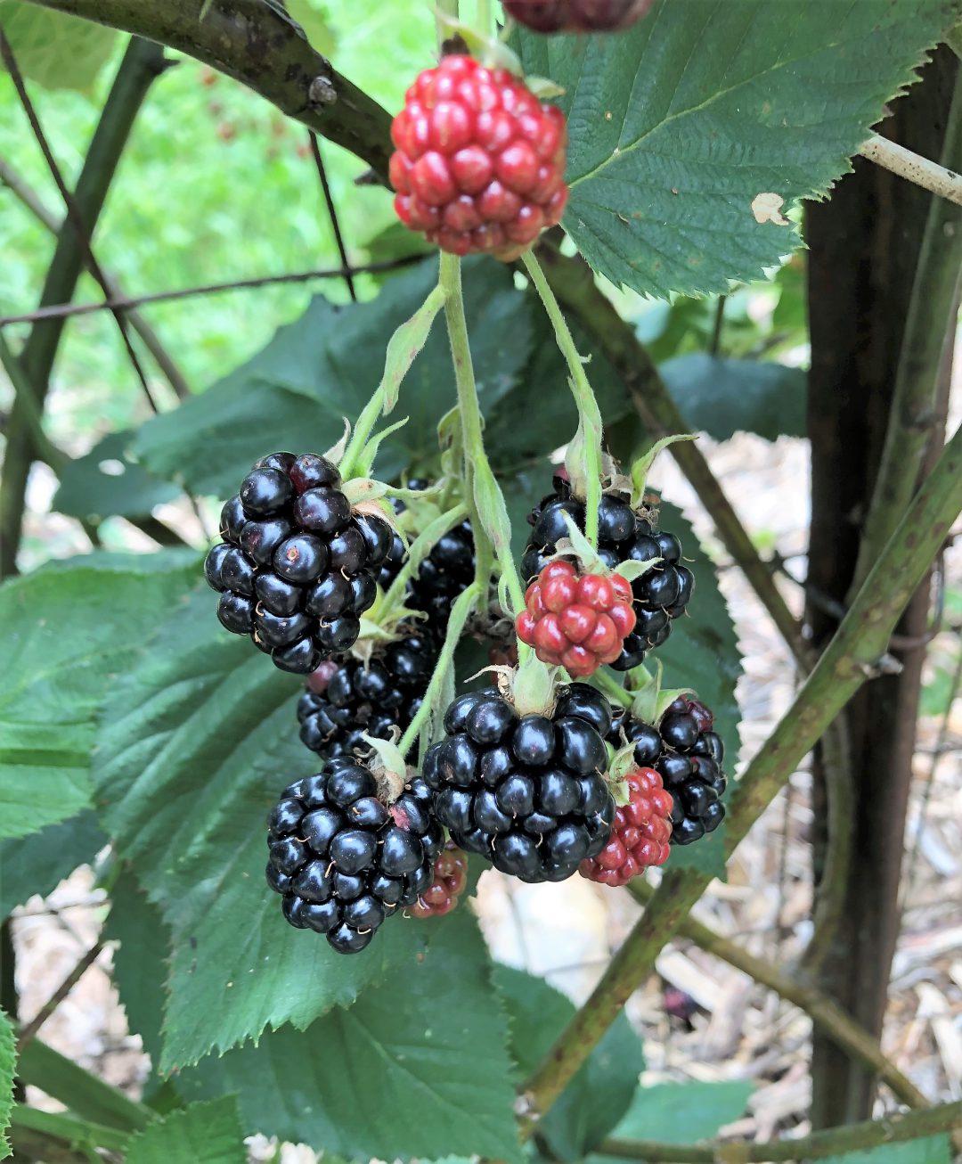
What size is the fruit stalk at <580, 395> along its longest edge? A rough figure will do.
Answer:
around 4 cm
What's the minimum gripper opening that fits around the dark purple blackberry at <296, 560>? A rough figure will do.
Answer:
around 2 cm
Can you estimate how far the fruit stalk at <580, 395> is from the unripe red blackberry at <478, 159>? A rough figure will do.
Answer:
around 4 cm
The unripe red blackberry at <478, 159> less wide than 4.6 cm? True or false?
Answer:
true
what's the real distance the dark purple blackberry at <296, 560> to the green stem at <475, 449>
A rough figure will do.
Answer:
around 3 cm
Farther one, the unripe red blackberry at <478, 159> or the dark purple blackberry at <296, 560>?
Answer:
the dark purple blackberry
